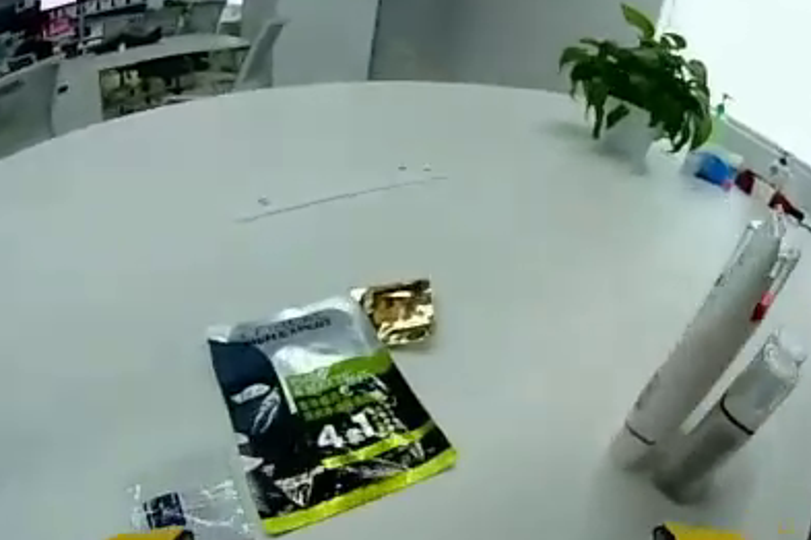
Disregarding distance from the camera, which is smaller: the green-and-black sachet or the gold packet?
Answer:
gold packet
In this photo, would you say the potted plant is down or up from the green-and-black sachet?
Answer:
up
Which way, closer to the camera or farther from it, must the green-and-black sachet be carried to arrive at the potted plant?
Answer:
farther
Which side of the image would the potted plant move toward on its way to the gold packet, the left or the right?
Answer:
left
